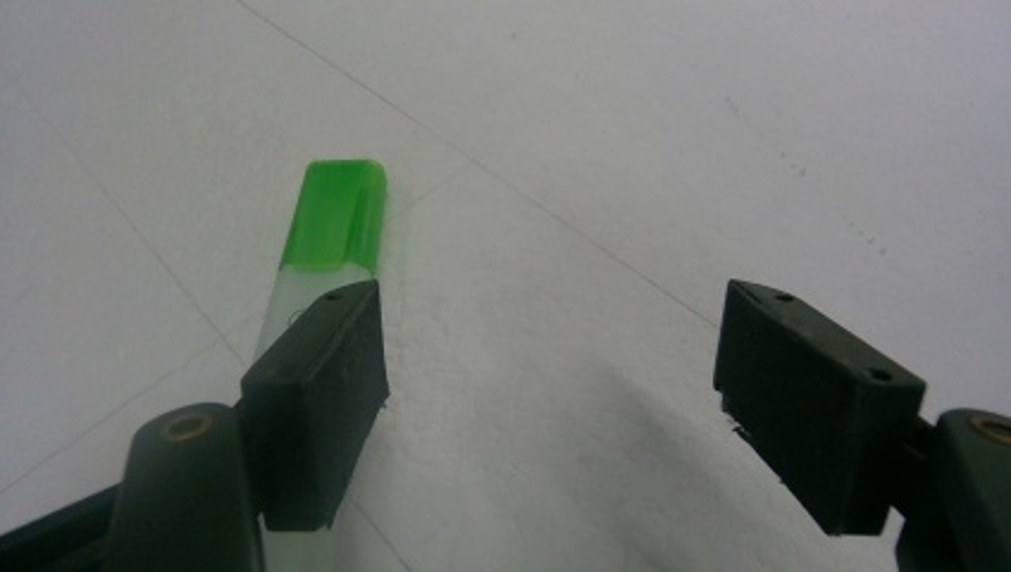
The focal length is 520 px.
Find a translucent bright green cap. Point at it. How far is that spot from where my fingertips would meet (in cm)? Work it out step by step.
Where the fingertips would meet: pixel (545, 315), depth ≈ 11.2 cm
Translucent bright green cap: pixel (342, 199), depth ≈ 14.6 cm
Ahead = object depth - fingertip depth = 14.6 - 11.2 = 3.4 cm
Right of the fingertips ≈ -5.5 cm
Down from the fingertips ≈ -3.1 cm
Distance = √(ahead² + right² + down²) = √(3.4² + (-5.5)² + (-3.1)²) = 7.2 cm
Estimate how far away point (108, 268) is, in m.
0.15
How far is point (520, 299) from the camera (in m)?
0.14
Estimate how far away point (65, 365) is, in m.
0.13
